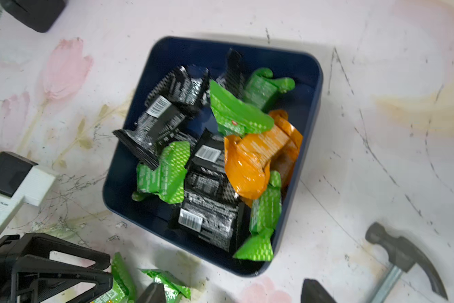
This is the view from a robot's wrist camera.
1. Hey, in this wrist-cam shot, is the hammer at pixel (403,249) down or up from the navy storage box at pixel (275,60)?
down
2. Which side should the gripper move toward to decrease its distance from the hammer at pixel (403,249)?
right
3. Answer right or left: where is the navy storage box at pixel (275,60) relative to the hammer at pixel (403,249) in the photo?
left
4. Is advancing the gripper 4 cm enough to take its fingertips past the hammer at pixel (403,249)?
no
